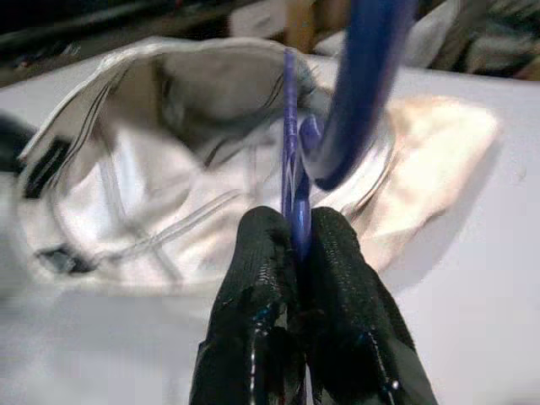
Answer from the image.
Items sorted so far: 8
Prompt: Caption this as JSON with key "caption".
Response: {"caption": "A gripper holds a blue object near an upturned off-white cap"}

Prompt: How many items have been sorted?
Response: 8 items have been sorted so far.

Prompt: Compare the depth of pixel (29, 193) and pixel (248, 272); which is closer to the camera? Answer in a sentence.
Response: In this photo, of pixel (29, 193) and pixel (248, 272), the one closer to the camera is pixel (248, 272).

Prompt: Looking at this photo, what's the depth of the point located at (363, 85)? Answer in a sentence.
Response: The estimated depth of the point located at (363, 85) from the camera is 60 mm.

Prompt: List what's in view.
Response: Off-white cap, dark blue curved object, black gripper fingers

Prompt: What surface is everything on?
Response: A plain white tabletop

